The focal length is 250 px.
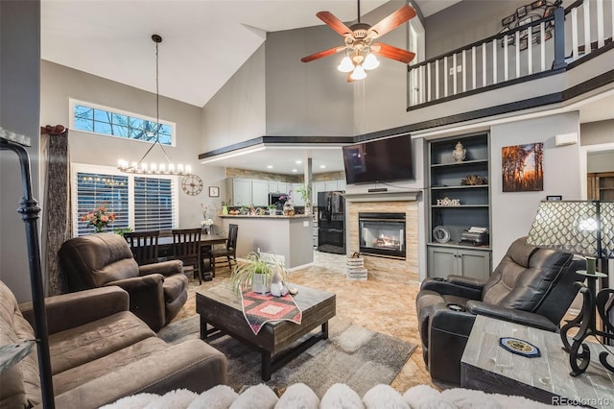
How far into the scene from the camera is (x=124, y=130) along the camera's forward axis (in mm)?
5273

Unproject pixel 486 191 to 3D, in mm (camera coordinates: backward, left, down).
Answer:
(-3980, -2817, -203)

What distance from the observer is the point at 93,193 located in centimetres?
485

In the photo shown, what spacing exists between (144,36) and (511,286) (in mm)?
6137

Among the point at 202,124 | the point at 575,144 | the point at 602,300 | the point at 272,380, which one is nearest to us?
the point at 602,300

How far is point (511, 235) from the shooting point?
3.36 meters

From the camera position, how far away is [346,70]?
2729 mm

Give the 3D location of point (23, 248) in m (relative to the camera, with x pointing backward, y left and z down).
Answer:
(-1.88, 2.10, 0.32)

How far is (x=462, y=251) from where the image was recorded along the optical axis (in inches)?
148

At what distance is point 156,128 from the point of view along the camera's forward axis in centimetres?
574

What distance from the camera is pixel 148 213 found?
18.2 ft

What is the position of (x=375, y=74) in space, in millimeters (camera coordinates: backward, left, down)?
(-4473, -1207, -2288)

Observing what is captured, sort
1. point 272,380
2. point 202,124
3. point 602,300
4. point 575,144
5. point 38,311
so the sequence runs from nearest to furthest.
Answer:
point 38,311 → point 602,300 → point 272,380 → point 575,144 → point 202,124

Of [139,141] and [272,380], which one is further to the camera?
[139,141]

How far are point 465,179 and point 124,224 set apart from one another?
6.41 metres

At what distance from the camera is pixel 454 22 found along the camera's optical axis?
468cm

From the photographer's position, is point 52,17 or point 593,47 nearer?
point 593,47

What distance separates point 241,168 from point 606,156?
288 inches

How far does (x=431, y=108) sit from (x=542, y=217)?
10.7ft

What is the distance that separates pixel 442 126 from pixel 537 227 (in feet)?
10.0

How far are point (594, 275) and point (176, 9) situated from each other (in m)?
5.33

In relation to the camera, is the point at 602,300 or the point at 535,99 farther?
the point at 535,99

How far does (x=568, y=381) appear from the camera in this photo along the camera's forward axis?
981mm
